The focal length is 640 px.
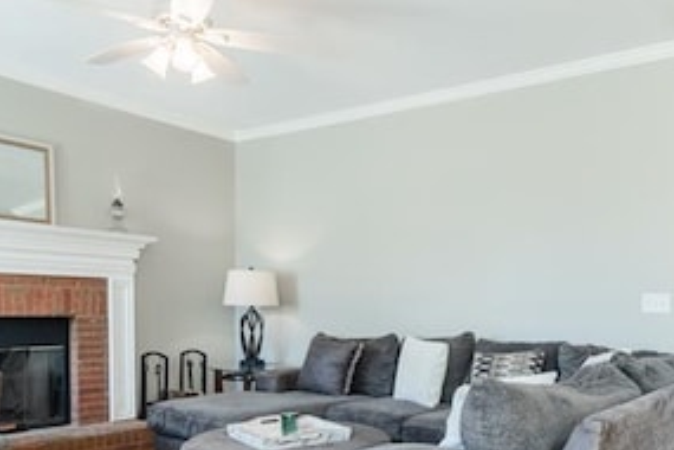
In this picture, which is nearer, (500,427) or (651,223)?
(500,427)

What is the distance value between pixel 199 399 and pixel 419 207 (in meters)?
2.11

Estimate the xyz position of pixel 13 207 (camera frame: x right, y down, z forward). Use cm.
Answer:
(-212, -6, 474)

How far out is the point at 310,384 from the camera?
176 inches

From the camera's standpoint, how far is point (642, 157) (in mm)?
3835

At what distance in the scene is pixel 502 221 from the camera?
4.44 m

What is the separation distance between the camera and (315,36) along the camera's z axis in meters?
3.99

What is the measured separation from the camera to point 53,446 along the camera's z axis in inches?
163

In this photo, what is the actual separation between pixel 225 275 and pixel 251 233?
1.48ft

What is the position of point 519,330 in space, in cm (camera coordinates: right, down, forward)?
(127, 73, 425)

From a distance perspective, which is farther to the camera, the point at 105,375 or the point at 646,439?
the point at 105,375

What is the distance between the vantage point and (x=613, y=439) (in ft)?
4.82

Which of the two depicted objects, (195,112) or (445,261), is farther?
(195,112)

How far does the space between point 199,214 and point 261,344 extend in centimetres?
124

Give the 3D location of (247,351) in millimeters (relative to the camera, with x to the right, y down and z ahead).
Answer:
(-735, 1105, 5525)

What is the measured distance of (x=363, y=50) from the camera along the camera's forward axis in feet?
13.7

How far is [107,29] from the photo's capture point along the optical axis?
411cm

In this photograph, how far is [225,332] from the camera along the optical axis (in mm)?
5902

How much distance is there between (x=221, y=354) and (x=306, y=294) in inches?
38.6

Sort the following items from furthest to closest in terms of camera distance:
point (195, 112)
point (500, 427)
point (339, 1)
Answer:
1. point (195, 112)
2. point (339, 1)
3. point (500, 427)

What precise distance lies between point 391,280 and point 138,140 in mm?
2259

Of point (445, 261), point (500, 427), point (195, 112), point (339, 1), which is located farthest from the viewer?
point (195, 112)
